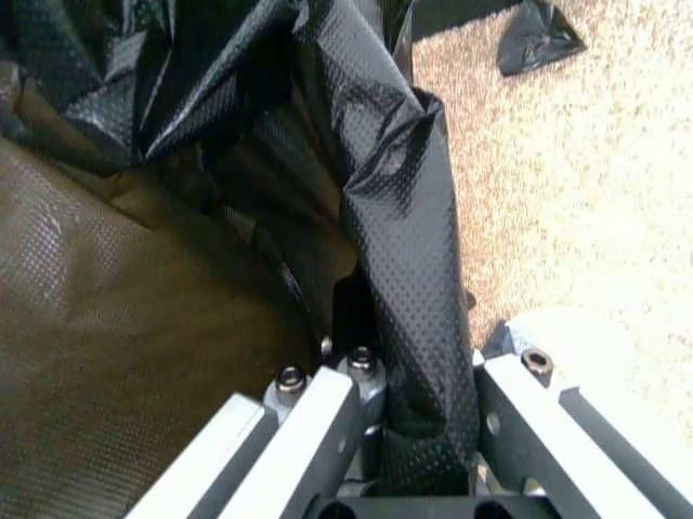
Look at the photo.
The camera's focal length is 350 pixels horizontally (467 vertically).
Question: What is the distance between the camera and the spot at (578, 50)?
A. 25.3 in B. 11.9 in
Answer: B

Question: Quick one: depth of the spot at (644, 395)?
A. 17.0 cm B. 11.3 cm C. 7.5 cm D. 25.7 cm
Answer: D

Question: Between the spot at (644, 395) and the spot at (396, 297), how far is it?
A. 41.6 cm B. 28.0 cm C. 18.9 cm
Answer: B

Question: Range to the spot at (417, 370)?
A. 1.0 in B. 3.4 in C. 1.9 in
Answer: B

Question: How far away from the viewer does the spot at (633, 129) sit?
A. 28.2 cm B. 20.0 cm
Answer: A

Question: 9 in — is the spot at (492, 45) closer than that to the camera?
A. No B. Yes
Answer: A

